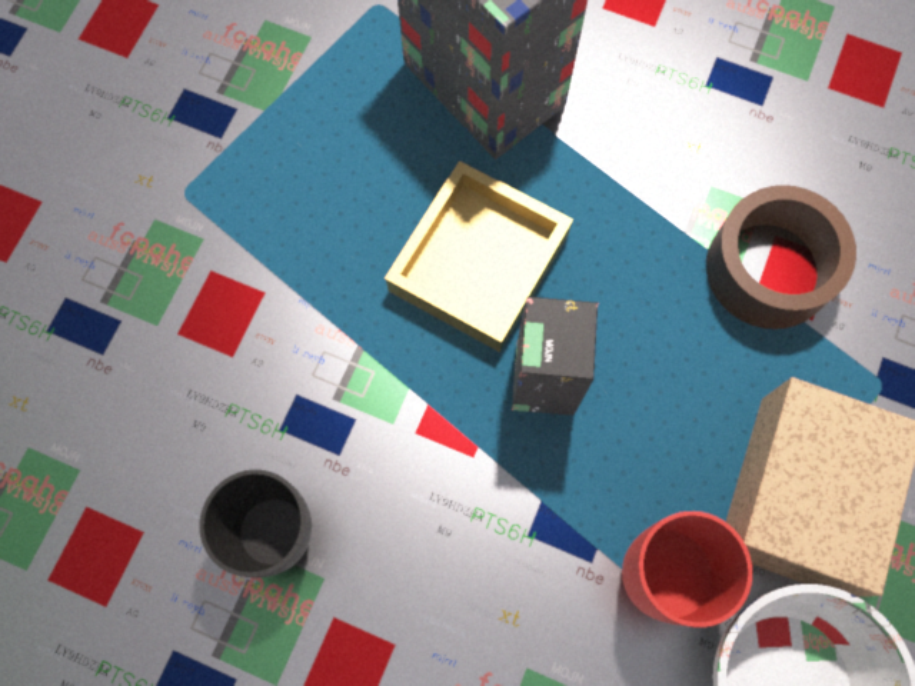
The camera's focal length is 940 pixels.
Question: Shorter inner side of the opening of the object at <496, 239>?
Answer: 3.3 in

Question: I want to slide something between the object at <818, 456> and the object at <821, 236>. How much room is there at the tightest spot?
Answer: 2.2 in

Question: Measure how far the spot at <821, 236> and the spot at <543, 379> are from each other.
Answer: 10.6 in

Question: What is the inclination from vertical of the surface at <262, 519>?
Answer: 90°

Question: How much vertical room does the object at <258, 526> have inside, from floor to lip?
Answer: 2.7 in

